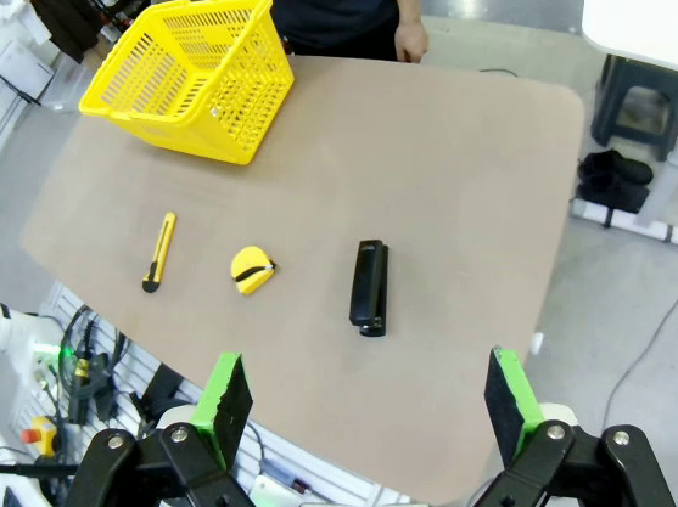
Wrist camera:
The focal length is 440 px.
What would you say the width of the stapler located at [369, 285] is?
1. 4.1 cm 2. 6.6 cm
1. 4.1 cm
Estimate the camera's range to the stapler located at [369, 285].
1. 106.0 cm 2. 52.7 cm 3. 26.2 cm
2. 52.7 cm
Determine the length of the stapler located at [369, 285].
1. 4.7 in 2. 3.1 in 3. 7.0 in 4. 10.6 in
1. 4.7 in
